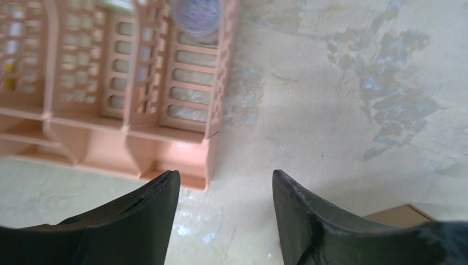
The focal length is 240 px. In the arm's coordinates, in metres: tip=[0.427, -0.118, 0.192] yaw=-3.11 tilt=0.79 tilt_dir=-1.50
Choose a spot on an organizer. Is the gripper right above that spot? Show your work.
Organizer: at (112, 85)
Going straight down, the gripper lands at: (235, 148)
Offset right in the picture ≈ -0.163 m
Offset up in the picture ≈ 0.083 m
Picture right, in the arm's axes = (cos(yaw), sin(yaw)) = (cos(-3.11), sin(-3.11)) = (-1.000, -0.032)
Picture up, in the arm's axes = (-sin(yaw), cos(yaw)) = (0.032, -1.000)
Move = offset right * picture right + offset up * picture up = -0.163 * (-1.000, -0.032) + 0.083 * (0.032, -1.000) = (0.166, -0.078) m
Target = tip + move = (0.427, -0.118) + (0.166, -0.078) = (0.593, -0.196) m
Distance to move = sqrt(0.166^2 + (-0.078)^2) = 0.183 m
Lined up (within 0.02 m)? 0.183 >= 0.02, so no
